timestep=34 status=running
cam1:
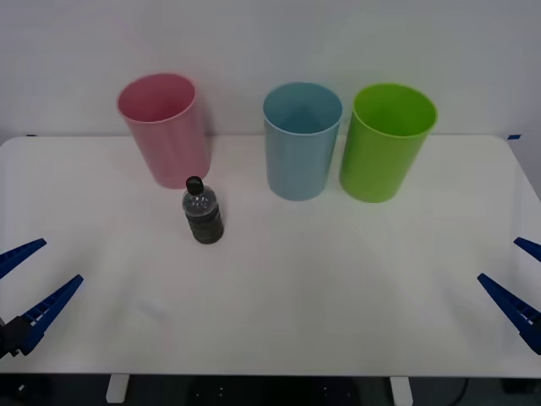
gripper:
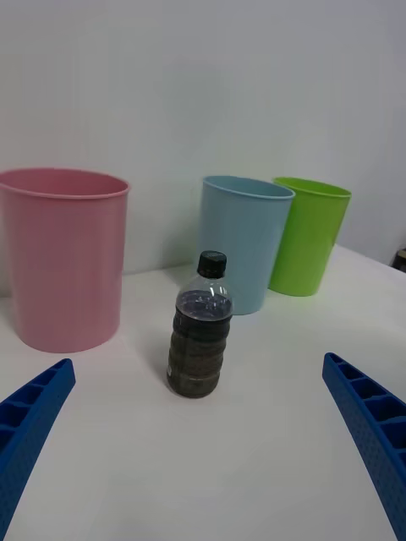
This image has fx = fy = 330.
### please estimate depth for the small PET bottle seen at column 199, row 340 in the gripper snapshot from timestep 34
376 millimeters.

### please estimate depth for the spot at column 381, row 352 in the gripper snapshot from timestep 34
553 millimeters.

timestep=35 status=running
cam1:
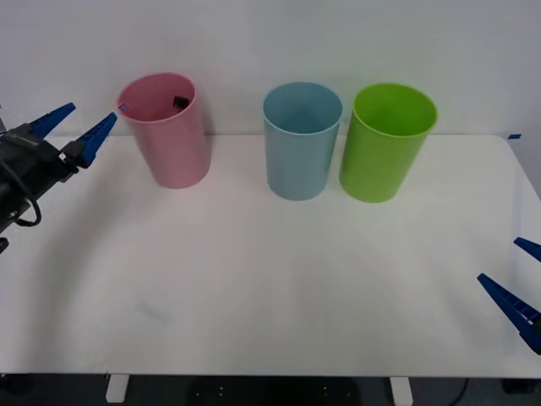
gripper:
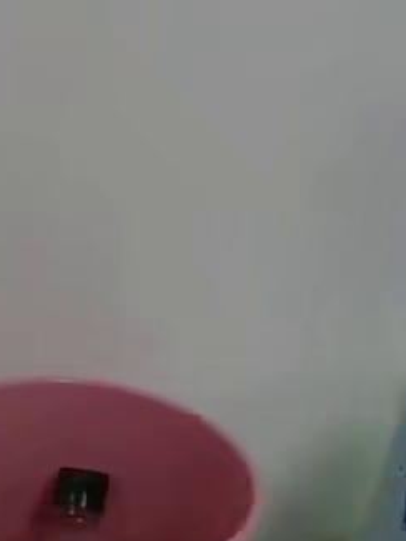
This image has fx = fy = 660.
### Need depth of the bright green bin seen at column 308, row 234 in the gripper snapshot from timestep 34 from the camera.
649 millimeters.

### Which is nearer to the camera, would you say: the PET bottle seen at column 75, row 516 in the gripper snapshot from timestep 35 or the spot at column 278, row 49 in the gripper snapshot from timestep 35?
The PET bottle seen at column 75, row 516 in the gripper snapshot from timestep 35.

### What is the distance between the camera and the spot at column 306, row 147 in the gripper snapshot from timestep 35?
459 millimeters.

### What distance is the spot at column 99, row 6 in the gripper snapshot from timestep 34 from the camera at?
469 millimeters.

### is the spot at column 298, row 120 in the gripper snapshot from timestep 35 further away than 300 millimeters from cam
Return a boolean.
True

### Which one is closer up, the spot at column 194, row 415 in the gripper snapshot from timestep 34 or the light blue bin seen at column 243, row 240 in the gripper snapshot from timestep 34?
The spot at column 194, row 415 in the gripper snapshot from timestep 34.

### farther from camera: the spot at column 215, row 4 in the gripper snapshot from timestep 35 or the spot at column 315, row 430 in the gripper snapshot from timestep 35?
The spot at column 315, row 430 in the gripper snapshot from timestep 35.

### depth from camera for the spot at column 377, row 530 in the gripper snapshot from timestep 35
448 millimeters.

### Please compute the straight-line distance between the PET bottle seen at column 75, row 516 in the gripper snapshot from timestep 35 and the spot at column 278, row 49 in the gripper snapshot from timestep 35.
309 millimeters.

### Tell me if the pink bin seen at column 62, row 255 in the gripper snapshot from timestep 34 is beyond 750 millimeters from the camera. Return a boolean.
False

